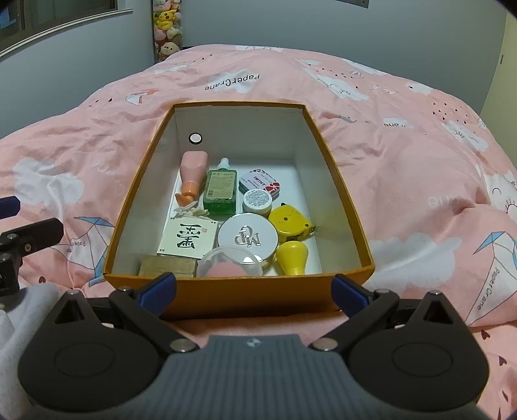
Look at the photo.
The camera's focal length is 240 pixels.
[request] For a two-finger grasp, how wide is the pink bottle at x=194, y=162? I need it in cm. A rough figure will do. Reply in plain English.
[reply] The pink bottle at x=194, y=162 has a width of 3 centimetres.
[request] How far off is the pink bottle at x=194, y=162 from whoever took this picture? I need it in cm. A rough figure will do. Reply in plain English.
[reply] The pink bottle at x=194, y=162 has a depth from the camera of 36 centimetres.
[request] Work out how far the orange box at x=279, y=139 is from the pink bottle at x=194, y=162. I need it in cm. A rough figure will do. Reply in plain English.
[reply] The real-world distance between the orange box at x=279, y=139 and the pink bottle at x=194, y=162 is approximately 15 centimetres.
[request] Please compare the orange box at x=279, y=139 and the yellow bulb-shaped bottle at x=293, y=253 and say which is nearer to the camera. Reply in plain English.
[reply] Of the orange box at x=279, y=139 and the yellow bulb-shaped bottle at x=293, y=253, nearest the camera position is the yellow bulb-shaped bottle.
